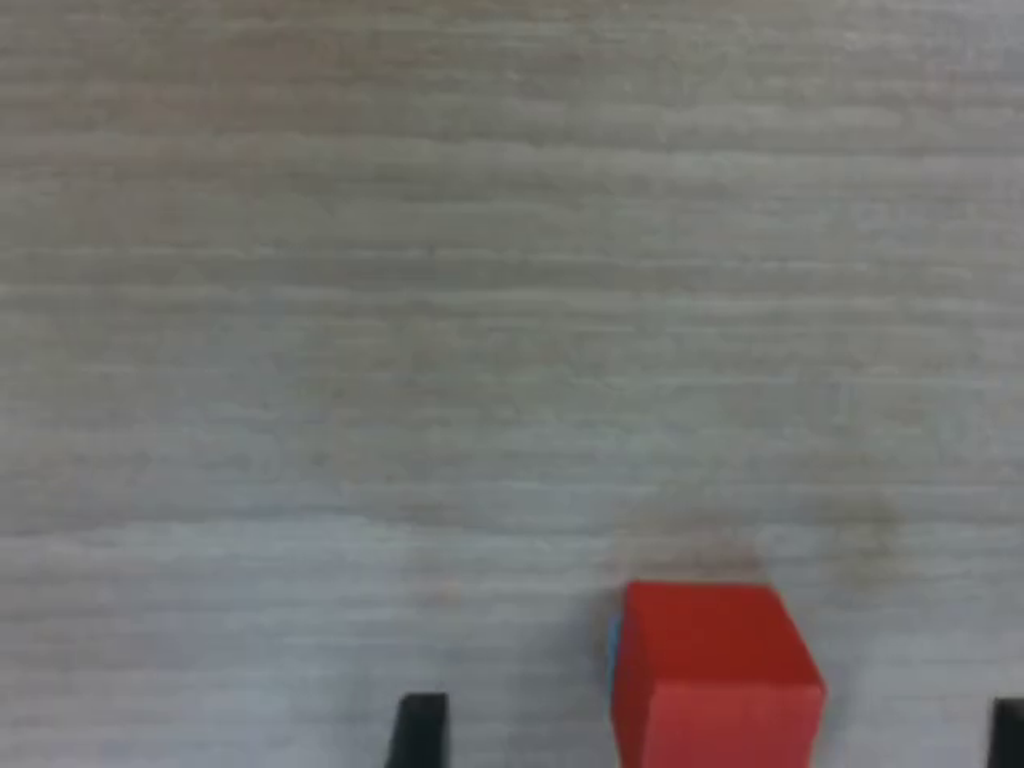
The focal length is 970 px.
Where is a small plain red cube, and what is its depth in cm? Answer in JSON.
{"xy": [720, 687], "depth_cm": 14.1}
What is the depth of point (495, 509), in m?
0.16
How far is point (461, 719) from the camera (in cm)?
17.3
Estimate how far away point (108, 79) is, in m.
0.13
